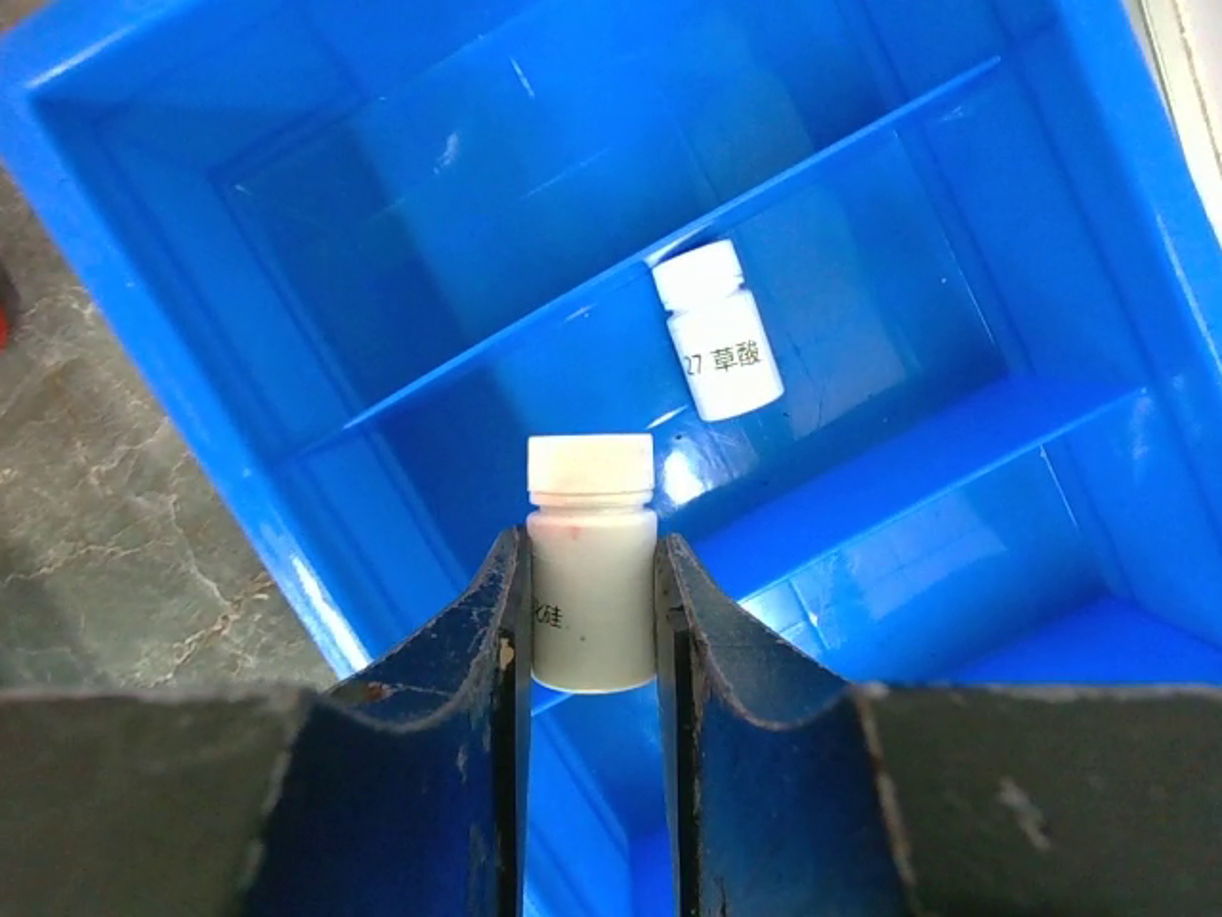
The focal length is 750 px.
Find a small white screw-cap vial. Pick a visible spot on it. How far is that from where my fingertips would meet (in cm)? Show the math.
Where the fingertips would meet: at (597, 549), depth ≈ 14.9 cm
Small white screw-cap vial: at (590, 593), depth ≈ 12.9 cm
Ahead = object depth - fingertip depth = 12.9 - 14.9 = -2.0 cm
Right of the fingertips ≈ -0.1 cm
Down from the fingertips ≈ 0.5 cm
Distance = √(ahead² + right² + down²) = √((-2.0)² + (-0.1)² + 0.5²) = 2.1 cm
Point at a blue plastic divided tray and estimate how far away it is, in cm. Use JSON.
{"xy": [172, 249], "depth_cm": 16.3}
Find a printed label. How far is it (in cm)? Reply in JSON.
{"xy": [718, 335], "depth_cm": 20.1}
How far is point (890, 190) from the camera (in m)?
0.218
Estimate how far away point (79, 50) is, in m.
0.138
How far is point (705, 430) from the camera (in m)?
0.230
